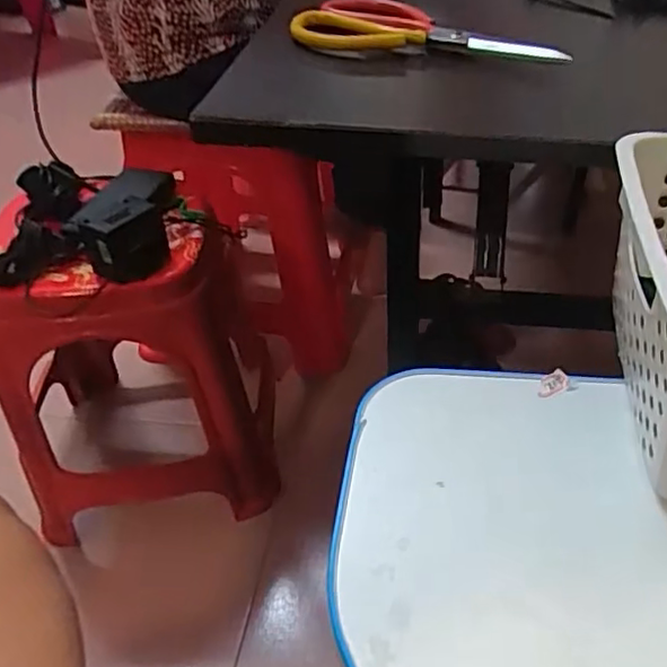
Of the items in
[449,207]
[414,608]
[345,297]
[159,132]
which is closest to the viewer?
[414,608]

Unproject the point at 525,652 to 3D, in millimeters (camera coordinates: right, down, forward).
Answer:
(79, 131, 262)

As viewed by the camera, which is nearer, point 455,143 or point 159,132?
point 455,143

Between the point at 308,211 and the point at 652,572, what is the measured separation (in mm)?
1068

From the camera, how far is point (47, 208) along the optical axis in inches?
36.73

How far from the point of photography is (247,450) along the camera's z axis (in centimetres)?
97.5

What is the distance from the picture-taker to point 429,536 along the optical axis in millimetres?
305

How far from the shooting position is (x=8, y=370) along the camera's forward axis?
89.3cm

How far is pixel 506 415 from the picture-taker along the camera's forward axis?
13.90 inches

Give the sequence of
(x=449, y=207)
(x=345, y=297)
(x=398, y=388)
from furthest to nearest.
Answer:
(x=449, y=207) > (x=345, y=297) > (x=398, y=388)

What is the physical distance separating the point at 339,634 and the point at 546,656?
0.085 meters

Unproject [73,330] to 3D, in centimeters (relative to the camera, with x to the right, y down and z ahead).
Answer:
(-29.4, -0.5, 84.6)

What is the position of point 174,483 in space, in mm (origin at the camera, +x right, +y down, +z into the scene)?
(-214, 212, 1000)

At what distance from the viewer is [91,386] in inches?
49.95

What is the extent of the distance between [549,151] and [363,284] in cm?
96.3

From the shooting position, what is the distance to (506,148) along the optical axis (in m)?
0.386

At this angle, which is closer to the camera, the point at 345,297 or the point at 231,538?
the point at 231,538

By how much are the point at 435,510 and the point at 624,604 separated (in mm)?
94

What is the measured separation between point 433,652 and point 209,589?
910mm

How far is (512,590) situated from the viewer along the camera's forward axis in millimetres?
282

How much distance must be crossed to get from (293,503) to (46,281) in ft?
1.816

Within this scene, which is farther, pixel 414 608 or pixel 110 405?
pixel 110 405

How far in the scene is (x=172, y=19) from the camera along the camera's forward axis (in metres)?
0.919
